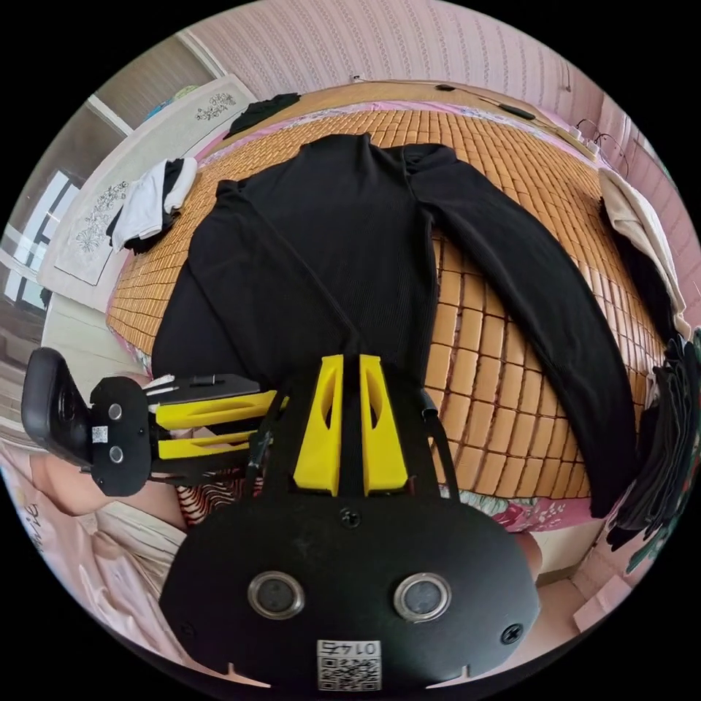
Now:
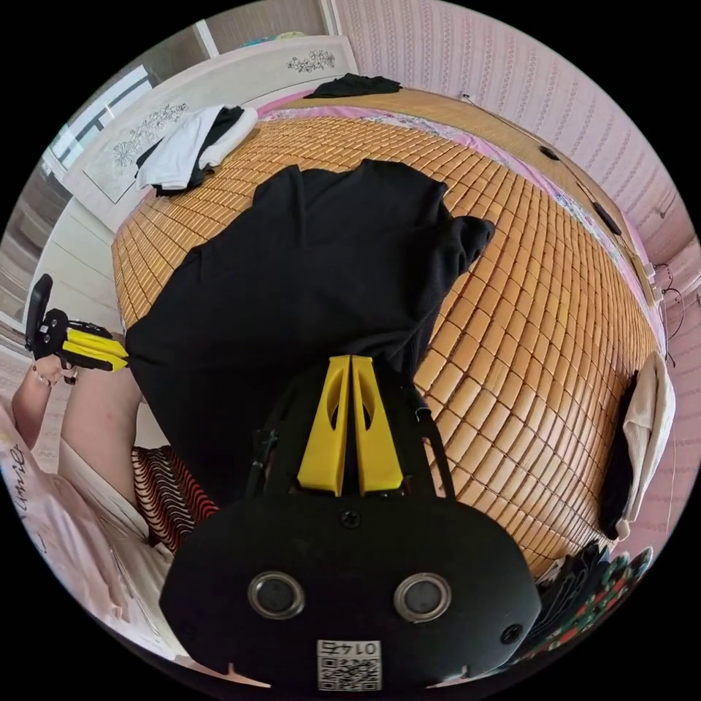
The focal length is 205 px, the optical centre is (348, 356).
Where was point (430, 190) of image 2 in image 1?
[357, 142]
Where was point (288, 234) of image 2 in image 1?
[264, 208]
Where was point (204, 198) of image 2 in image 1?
[180, 233]
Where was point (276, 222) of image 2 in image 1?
[251, 206]
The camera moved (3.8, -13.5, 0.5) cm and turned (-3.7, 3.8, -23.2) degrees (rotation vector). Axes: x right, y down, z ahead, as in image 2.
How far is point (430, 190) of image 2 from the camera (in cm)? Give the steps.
Match in image 1: (357, 142)
Lens distortion: too large to triangulate
Depth ≈ 23.8 cm
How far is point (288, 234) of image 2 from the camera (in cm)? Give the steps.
Match in image 1: (264, 208)
Lens distortion: too large to triangulate
Depth ≈ 24.3 cm
